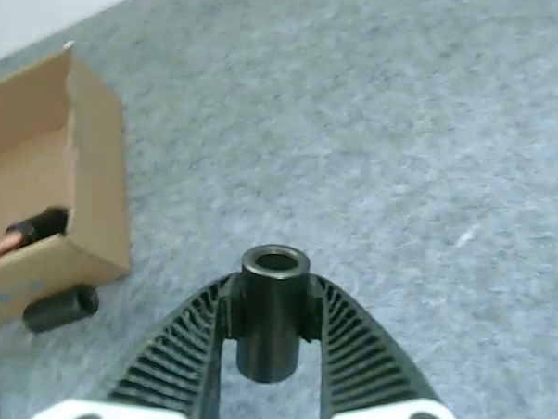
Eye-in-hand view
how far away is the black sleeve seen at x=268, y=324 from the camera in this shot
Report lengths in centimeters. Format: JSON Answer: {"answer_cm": 11.2}
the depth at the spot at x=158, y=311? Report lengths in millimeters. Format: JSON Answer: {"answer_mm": 224}
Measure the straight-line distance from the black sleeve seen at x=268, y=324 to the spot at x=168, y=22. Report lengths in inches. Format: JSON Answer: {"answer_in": 12.1}
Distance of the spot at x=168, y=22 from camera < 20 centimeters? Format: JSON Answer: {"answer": false}
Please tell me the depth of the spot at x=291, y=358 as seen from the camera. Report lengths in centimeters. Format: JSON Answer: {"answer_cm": 11.9}
